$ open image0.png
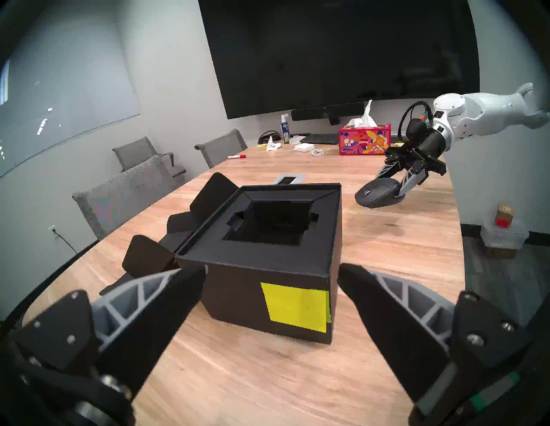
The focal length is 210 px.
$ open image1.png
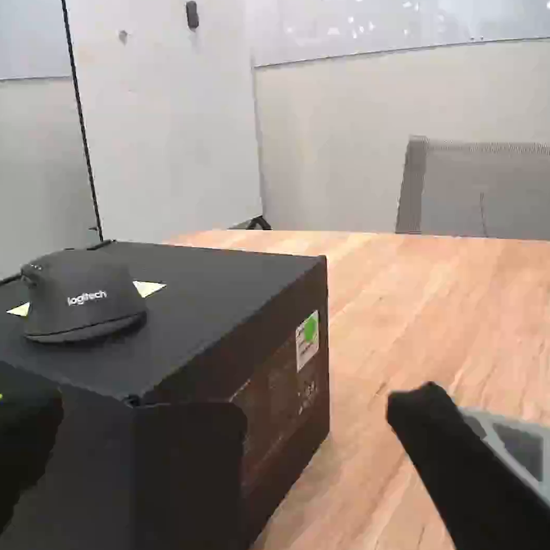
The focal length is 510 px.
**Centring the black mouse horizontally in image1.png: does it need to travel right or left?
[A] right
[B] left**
[A] right

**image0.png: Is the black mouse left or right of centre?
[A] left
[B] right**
[B] right

